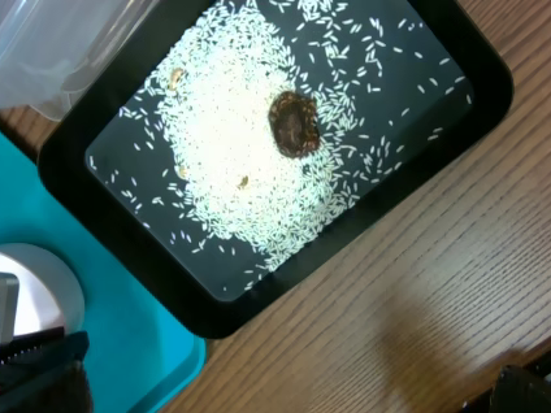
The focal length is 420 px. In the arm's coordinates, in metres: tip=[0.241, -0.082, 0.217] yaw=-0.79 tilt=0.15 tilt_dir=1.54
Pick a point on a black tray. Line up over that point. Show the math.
Black tray: pixel (176, 273)
Going straight down, the gripper lands at: (321, 182)
Offset right in the picture ~ -0.114 m
Offset up in the picture ~ -0.077 m
Picture right, in the arm's axes = (cos(yaw), sin(yaw)) = (cos(-0.79), sin(-0.79)) = (0.704, -0.710)
Picture up, in the arm's axes = (-sin(yaw), cos(yaw)) = (0.710, 0.704)
Move = offset right * picture right + offset up * picture up = -0.114 * (0.704, -0.710) + (-0.077) * (0.710, 0.704) = (-0.135, 0.027) m
Target = tip + move = (0.241, -0.082) + (-0.135, 0.027) = (0.106, -0.055) m
Length of the move = sqrt((-0.135)**2 + 0.027**2) = 0.138 m
Lined up already (within 0.02 m)? 0.138 >= 0.02, so no
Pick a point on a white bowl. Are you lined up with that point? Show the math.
White bowl: pixel (51, 298)
Going straight down, the gripper lands at: (321, 182)
Offset right in the picture ~ -0.201 m
Offset up in the picture ~ -0.088 m
Picture right, in the arm's axes = (cos(yaw), sin(yaw)) = (cos(-0.79), sin(-0.79)) = (0.704, -0.710)
Picture up, in the arm's axes = (-sin(yaw), cos(yaw)) = (0.710, 0.704)
Move = offset right * picture right + offset up * picture up = -0.201 * (0.704, -0.710) + (-0.088) * (0.710, 0.704) = (-0.204, 0.081) m
Target = tip + move = (0.241, -0.082) + (-0.204, 0.081) = (0.037, -0.001) m
Length of the move = sqrt((-0.204)**2 + 0.081**2) = 0.219 m
Lined up (within 0.02 m)? 0.219 >= 0.02, so no
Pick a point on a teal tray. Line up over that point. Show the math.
Teal tray: pixel (146, 355)
Going straight down, the gripper lands at: (321, 182)
Offset right in the picture ~ -0.151 m
Offset up in the picture ~ -0.163 m
Picture right, in the arm's axes = (cos(yaw), sin(yaw)) = (cos(-0.79), sin(-0.79)) = (0.704, -0.710)
Picture up, in the arm's axes = (-sin(yaw), cos(yaw)) = (0.710, 0.704)
Move = offset right * picture right + offset up * picture up = -0.151 * (0.704, -0.710) + (-0.163) * (0.710, 0.704) = (-0.222, -0.008) m
Target = tip + move = (0.241, -0.082) + (-0.222, -0.008) = (0.019, -0.090) m
Length of the move = sqrt((-0.222)**2 + (-0.008)**2) = 0.222 m
Lined up already (within 0.02 m)? 0.222 >= 0.02, so no
